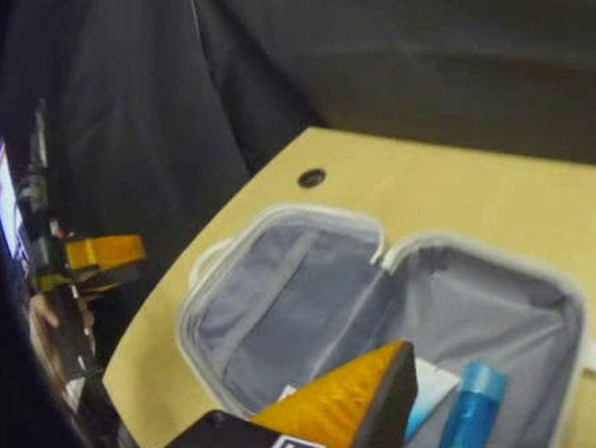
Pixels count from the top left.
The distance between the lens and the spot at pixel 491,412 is 31.2 cm.
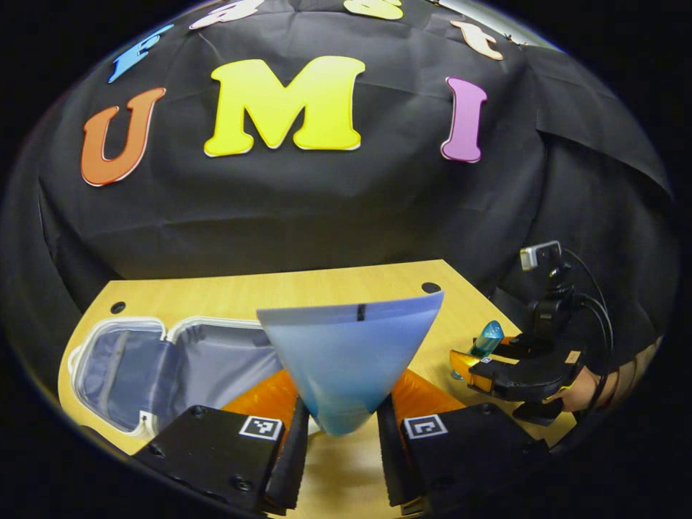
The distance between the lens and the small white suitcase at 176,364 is 24.4 cm.
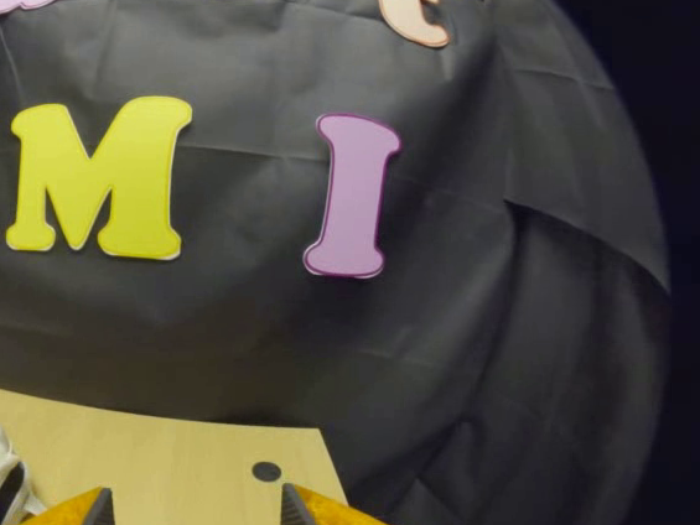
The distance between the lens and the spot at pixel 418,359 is 86.0 cm.
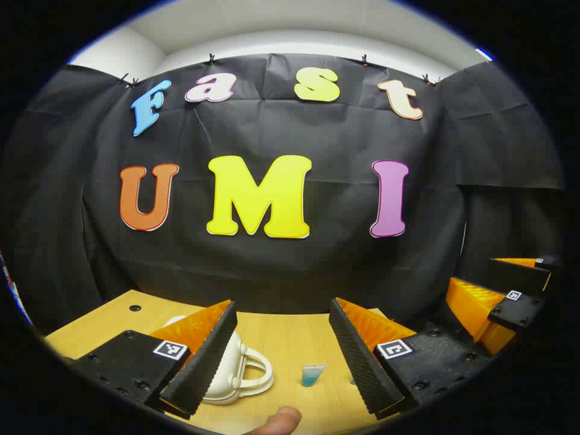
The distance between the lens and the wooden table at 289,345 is 44.2 cm.
